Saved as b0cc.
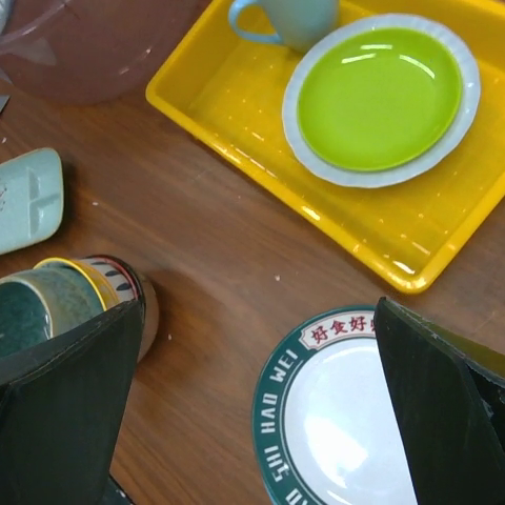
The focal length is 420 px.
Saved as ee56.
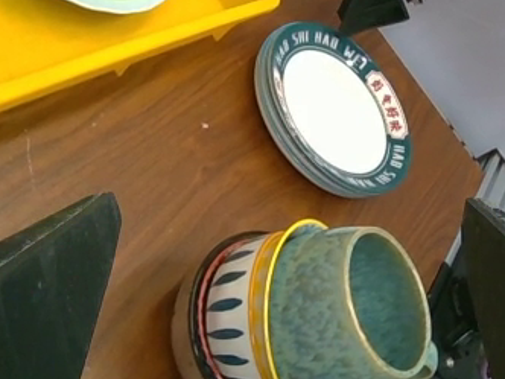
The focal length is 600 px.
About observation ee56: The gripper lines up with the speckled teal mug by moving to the right.
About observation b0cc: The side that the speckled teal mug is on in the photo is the left.
